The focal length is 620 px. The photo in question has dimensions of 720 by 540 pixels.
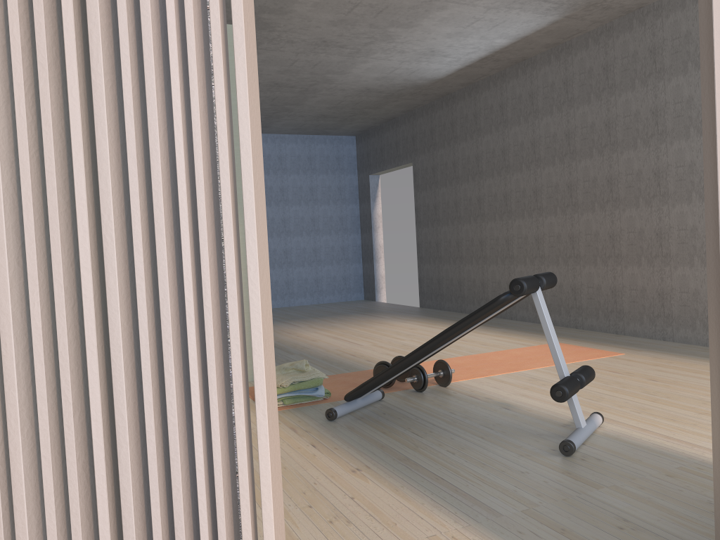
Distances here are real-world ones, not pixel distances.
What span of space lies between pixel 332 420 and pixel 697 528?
1819mm

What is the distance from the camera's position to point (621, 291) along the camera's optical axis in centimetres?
556

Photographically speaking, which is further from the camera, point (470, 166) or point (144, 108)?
point (470, 166)

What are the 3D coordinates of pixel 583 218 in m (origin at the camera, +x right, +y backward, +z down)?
(2.12, -5.90, -0.49)

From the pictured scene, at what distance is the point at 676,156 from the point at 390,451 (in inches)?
144

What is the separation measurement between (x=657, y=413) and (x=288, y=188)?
7639 mm

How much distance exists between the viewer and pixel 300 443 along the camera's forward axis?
9.76 feet

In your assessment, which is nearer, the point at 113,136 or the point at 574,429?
the point at 113,136

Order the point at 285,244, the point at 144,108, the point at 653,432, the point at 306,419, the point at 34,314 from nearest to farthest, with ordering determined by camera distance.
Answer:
the point at 34,314 < the point at 144,108 < the point at 653,432 < the point at 306,419 < the point at 285,244

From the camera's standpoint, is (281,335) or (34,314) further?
(281,335)

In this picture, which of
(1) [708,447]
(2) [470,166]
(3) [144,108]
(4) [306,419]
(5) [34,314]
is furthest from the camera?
(2) [470,166]

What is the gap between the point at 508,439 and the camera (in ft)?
9.39

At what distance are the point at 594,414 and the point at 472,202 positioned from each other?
483cm

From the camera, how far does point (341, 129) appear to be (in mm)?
9795

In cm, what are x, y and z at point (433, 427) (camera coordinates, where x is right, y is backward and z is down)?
(37, -312, 79)

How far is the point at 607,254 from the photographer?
5.67 meters

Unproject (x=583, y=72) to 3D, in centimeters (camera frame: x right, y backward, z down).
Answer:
(208, -579, -183)

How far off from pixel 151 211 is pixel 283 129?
907cm

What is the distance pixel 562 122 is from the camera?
6.08m

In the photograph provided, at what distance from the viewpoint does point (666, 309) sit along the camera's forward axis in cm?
513

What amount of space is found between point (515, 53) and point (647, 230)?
226 cm

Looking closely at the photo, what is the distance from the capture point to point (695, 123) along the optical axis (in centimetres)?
480

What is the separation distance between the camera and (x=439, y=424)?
10.4 ft
